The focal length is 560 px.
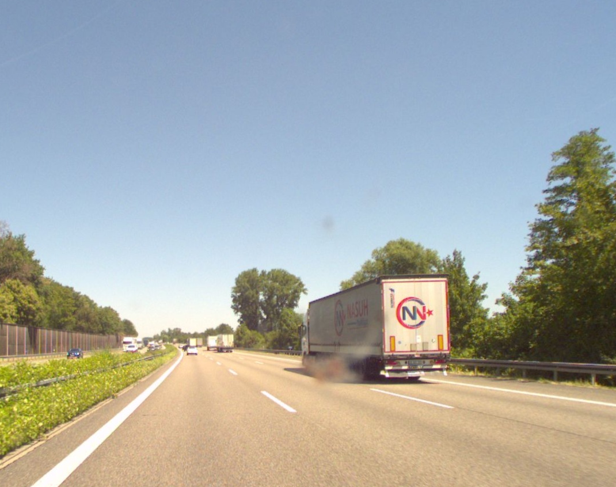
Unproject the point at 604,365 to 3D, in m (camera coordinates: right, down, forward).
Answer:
(9.36, 4.10, 20.17)

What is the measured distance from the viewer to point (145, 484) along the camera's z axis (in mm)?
5657

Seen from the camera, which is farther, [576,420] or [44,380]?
[44,380]

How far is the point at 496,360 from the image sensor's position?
2644 centimetres

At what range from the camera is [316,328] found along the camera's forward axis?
32969mm

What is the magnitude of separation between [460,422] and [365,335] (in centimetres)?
1280

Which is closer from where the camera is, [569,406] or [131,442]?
[131,442]

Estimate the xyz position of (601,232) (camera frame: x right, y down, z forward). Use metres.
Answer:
(9.94, -0.13, 22.59)

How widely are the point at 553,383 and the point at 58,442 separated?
18.6 meters

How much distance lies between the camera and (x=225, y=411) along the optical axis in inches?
501

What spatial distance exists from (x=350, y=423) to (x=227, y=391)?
28.8 feet

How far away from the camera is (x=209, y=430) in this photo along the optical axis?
9628mm

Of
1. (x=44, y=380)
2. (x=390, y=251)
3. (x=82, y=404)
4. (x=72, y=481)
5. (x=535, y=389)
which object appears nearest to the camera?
(x=72, y=481)

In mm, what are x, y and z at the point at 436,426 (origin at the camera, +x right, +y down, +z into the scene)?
(2239, 3291, 10400)

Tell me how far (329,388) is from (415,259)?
57.9 m

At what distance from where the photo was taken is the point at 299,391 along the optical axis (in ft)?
60.9

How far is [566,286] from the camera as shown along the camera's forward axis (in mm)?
24765

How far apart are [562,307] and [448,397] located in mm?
13334

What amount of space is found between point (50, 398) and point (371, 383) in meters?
13.8

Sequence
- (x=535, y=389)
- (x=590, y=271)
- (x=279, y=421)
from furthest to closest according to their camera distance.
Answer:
(x=590, y=271)
(x=535, y=389)
(x=279, y=421)

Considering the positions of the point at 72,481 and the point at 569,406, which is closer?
the point at 72,481

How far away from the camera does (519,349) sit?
30308mm

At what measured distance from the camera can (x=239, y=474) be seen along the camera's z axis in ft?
20.4
